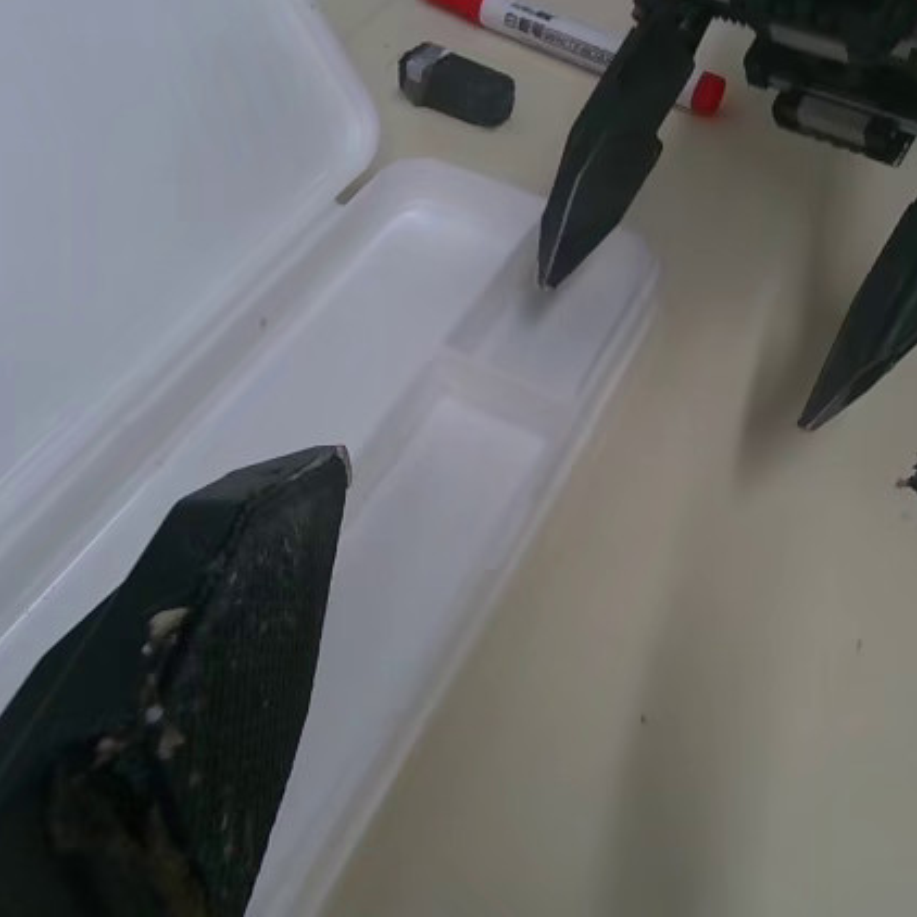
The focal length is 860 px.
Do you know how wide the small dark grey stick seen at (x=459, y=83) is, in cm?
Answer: 1.9 cm.
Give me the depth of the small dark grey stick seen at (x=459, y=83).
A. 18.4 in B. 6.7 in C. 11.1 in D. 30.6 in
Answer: C
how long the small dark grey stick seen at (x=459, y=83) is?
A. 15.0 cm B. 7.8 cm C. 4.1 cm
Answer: C
